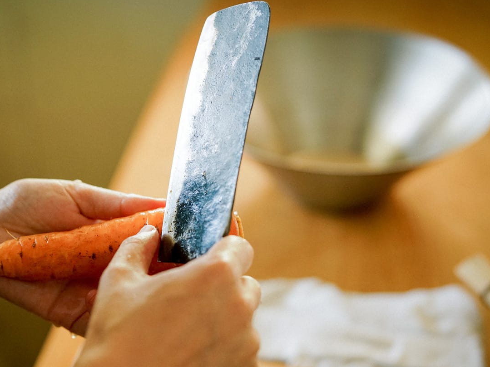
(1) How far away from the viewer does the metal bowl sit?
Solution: 674 mm
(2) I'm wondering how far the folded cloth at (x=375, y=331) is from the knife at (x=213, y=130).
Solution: 241 mm
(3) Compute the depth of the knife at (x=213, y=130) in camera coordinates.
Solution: 364 mm
